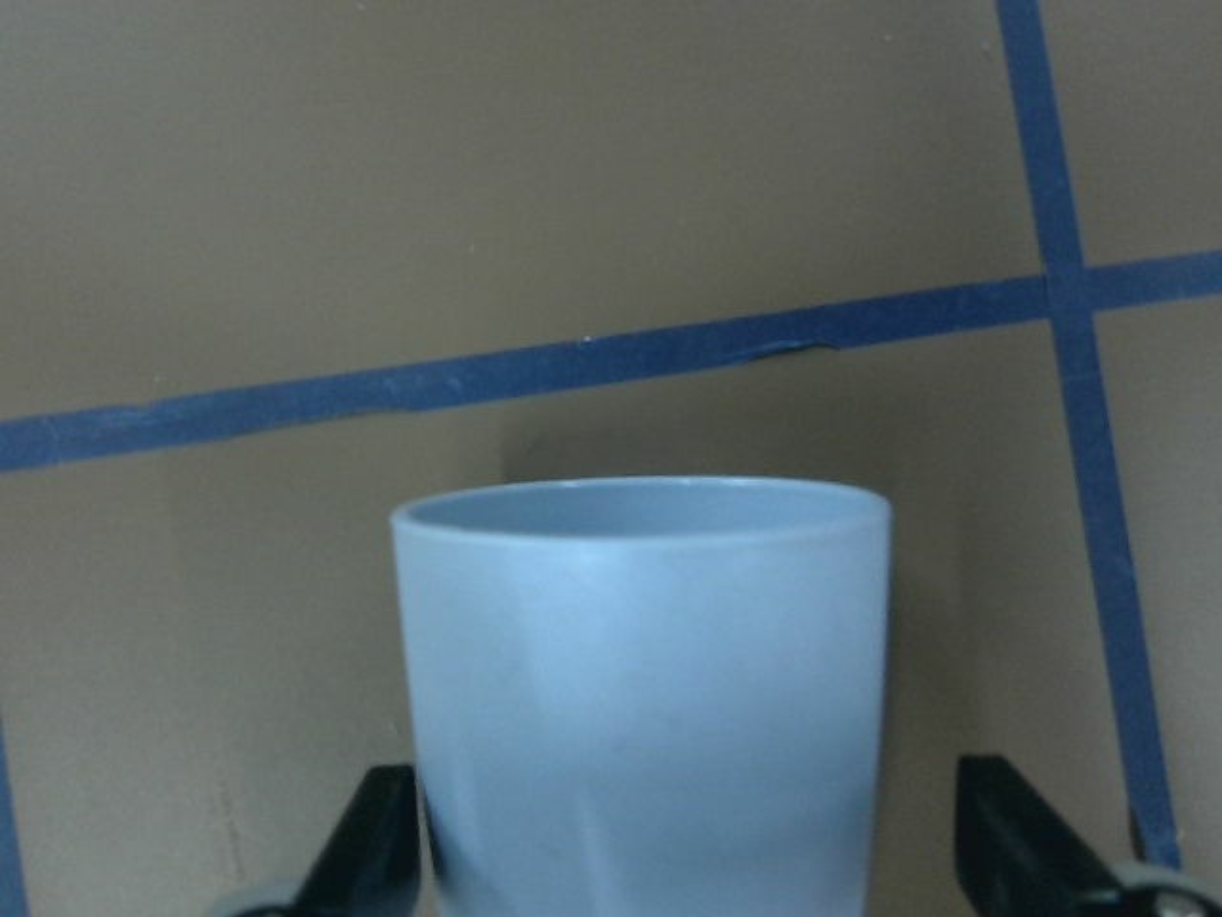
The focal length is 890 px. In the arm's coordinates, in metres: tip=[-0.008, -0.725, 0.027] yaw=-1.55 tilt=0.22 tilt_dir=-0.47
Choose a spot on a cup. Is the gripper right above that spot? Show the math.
Cup: pixel (646, 658)
Going straight down, the gripper lands at: (680, 780)
Error right in the image ≈ -0.011 m
Error up in the image ≈ 0.027 m
Image right, in the arm's axes = (cos(yaw), sin(yaw)) = (cos(-1.55), sin(-1.55)) = (0.021, -1.000)
Image up, in the arm's axes = (-sin(yaw), cos(yaw)) = (1.000, 0.021)
Move = error right × image right + error up × image up = -0.011 × (0.021, -1.000) + 0.027 × (1.000, 0.021) = (0.027, 0.012) m
Target = tip + move = (-0.008, -0.725) + (0.027, 0.012) = (0.019, -0.713) m
Length of the move = √(0.027² + 0.012²) = 0.030 m
Lined up (within 0.02 m)? 0.030 ≥ 0.02, so no
